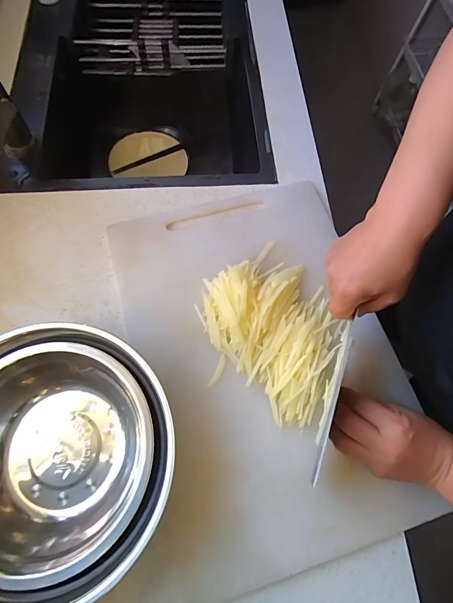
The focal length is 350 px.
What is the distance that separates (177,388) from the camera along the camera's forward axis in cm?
42.1

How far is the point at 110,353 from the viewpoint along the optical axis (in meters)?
0.376

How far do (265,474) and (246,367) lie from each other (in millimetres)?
118

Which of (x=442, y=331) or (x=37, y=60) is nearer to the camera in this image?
(x=442, y=331)

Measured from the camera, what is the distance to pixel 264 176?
565 mm

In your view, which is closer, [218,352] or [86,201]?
[218,352]

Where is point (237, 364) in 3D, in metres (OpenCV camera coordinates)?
(0.012, 0.075, 0.435)

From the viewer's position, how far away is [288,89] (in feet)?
2.042

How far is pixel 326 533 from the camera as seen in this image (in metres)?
0.382

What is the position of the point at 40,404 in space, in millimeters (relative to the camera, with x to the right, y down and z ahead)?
(-226, 123, 416)

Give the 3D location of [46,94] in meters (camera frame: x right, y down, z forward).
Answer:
(-0.323, -0.371, 0.590)

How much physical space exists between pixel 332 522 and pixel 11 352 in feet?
1.286

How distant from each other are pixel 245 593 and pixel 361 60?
2184 millimetres

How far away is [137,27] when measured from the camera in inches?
31.08

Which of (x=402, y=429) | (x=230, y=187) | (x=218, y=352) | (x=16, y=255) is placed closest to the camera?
(x=402, y=429)

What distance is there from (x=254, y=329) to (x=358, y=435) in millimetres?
157

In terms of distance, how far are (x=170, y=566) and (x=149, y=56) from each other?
0.879 meters

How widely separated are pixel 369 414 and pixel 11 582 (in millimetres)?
357

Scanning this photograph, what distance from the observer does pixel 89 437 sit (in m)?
0.411

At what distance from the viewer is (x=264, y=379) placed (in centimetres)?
42.8

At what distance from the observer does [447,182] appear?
317 millimetres

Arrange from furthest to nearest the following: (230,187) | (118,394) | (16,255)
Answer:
(230,187) > (16,255) > (118,394)
